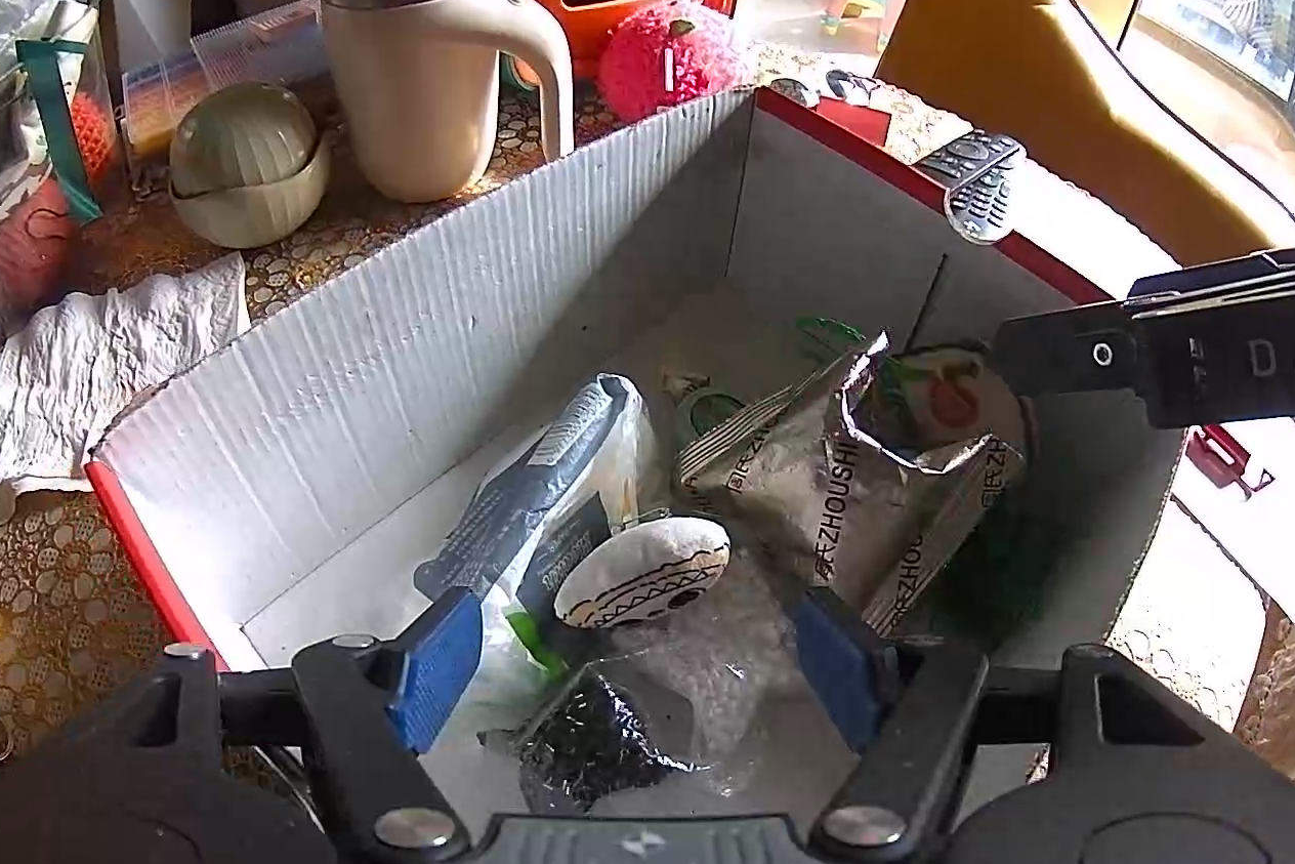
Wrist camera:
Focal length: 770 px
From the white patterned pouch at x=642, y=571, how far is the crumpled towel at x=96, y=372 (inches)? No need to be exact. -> Around 12 in, point to point.
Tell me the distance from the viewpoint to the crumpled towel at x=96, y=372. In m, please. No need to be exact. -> Somewhere near 0.31 m.
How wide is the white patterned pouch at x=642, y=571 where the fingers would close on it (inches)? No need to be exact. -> 1 in
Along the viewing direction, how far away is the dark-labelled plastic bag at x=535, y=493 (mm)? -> The depth is 218 mm.
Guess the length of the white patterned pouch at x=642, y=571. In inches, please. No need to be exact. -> I'd say 2 in.
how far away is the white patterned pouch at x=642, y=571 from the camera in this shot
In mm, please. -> The white patterned pouch at x=642, y=571 sits about 209 mm away.
